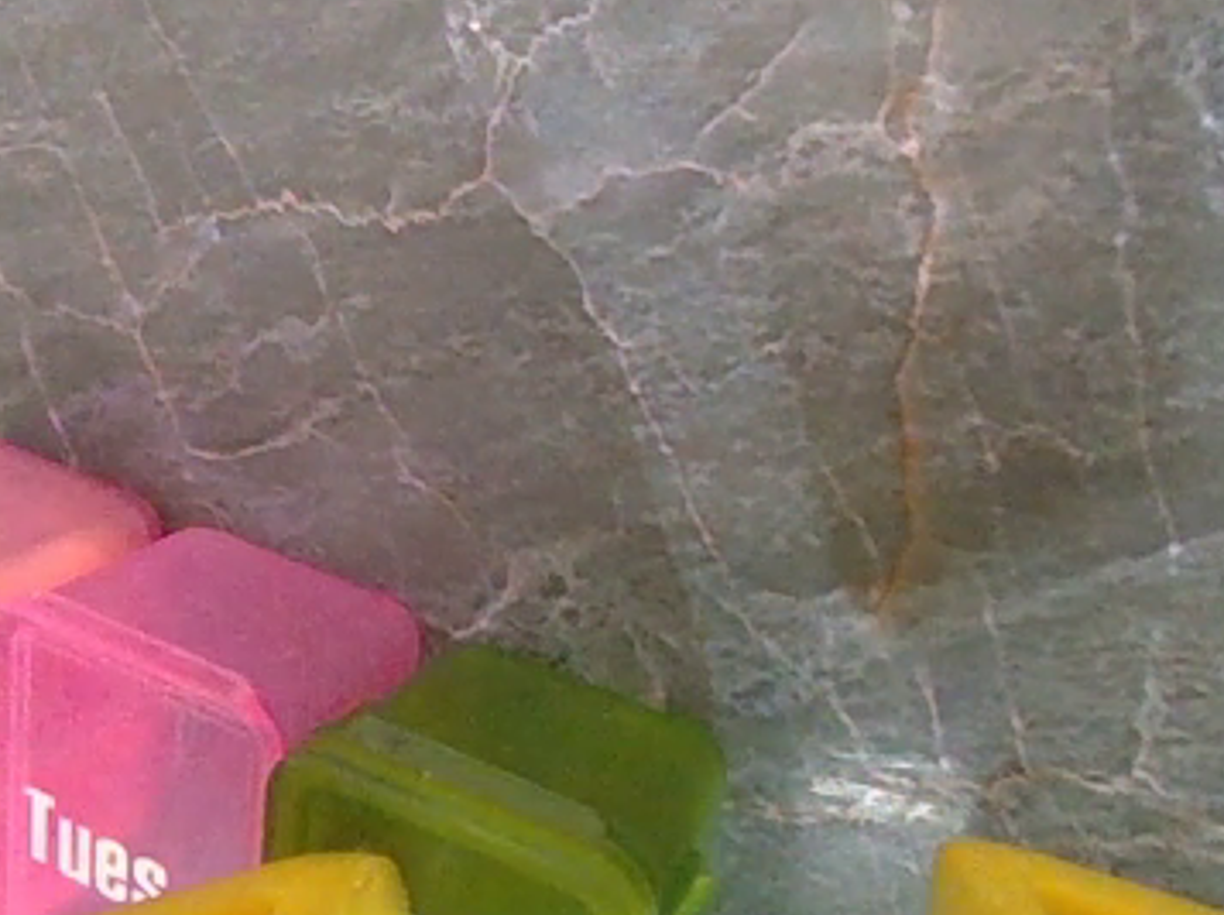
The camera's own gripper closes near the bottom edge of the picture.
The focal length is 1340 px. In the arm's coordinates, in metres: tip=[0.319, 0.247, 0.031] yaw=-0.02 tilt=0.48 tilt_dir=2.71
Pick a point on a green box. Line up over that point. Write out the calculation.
Green box: pixel (492, 875)
Where the gripper would land: (663, 903)
Offset right in the image ~ -0.008 m
Offset up in the image ~ 0.005 m
Image right, in the arm's axes = (cos(yaw), sin(yaw)) = (cos(-0.02), sin(-0.02)) = (1.000, -0.020)
Image up, in the arm's axes = (-sin(yaw), cos(yaw)) = (0.020, 1.000)
Move = offset right * image right + offset up * image up = -0.008 * (1.000, -0.020) + 0.005 * (0.020, 1.000) = (-0.008, 0.005) m
Target = tip + move = (0.319, 0.247) + (-0.008, 0.005) = (0.311, 0.252) m
Length of the move = sqrt((-0.008)**2 + 0.005**2) = 0.009 m
Lined up to begin with (within 0.02 m)? 0.009 < 0.02, so yes
